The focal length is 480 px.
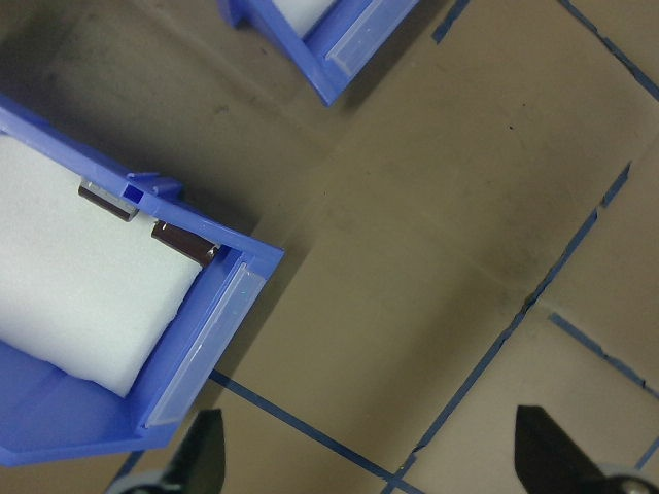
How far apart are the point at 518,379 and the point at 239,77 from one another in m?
0.410

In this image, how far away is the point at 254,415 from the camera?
471mm

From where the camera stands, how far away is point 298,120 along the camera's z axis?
0.430 metres

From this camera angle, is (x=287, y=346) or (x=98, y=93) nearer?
(x=98, y=93)

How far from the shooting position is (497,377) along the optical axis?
1.640ft

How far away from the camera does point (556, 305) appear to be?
19.50 inches

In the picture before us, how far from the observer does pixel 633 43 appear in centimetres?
45.9

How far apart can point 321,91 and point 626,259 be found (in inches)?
14.45

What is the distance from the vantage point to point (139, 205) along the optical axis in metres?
0.292

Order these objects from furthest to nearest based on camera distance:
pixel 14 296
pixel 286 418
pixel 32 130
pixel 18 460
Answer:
pixel 286 418 > pixel 14 296 > pixel 18 460 > pixel 32 130

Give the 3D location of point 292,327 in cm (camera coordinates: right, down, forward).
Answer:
(-4.0, 7.9, 46.2)

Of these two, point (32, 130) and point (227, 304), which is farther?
point (227, 304)

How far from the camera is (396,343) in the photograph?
1.570ft

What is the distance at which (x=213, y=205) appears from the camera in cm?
43.2

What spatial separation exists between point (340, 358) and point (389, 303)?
74 mm

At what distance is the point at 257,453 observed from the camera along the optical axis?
0.478 m

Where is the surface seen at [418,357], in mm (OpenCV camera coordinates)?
(86, 113, 484)

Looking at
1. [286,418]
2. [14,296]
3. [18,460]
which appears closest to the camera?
[18,460]

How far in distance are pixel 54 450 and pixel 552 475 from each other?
0.336m

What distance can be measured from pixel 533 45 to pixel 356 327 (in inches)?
12.48

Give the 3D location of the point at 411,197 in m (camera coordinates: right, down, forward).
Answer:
(0.074, -0.047, 0.456)

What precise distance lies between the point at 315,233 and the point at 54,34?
0.275m

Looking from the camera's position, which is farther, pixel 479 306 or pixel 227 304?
pixel 479 306
